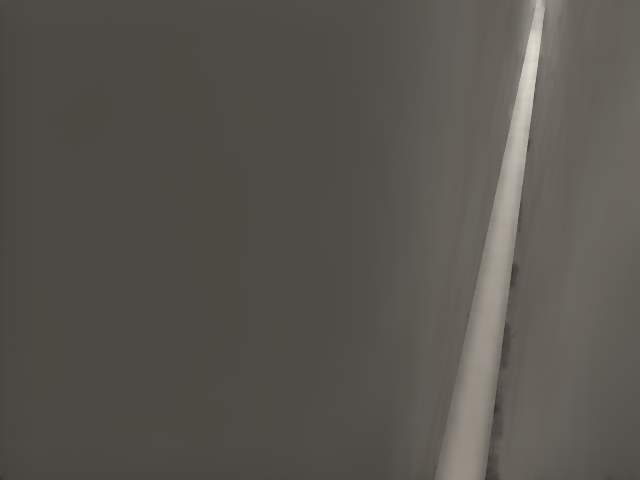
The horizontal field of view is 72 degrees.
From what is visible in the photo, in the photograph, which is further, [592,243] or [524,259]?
[524,259]

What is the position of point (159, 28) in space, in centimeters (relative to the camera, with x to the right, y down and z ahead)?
(-2.3, -3.1, 6.4)

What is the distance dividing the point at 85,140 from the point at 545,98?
1.728m

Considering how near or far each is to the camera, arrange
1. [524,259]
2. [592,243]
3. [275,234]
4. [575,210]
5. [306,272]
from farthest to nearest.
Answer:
[524,259] → [575,210] → [592,243] → [306,272] → [275,234]

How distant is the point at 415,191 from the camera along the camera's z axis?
263 millimetres

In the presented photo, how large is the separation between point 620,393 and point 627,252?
0.082 meters

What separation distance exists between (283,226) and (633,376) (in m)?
0.201

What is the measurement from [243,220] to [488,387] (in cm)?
144.2

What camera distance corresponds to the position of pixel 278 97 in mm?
98

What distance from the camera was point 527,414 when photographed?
0.556 metres

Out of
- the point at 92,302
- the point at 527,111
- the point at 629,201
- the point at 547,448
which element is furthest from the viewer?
the point at 527,111

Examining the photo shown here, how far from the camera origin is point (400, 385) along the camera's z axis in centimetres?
33.4

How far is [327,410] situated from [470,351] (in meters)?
1.422

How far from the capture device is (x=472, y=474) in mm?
1148

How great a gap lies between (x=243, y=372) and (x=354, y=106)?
0.294 feet

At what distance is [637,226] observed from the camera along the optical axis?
24.5 centimetres

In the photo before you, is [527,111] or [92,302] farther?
[527,111]

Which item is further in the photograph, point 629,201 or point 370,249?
point 629,201

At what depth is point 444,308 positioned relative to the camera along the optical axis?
579 mm

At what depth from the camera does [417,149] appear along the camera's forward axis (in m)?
0.248

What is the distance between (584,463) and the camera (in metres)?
0.266

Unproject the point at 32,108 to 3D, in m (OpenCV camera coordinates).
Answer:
(-0.032, -0.015, 0.049)

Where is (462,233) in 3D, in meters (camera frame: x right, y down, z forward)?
(0.212, -0.010, 0.652)
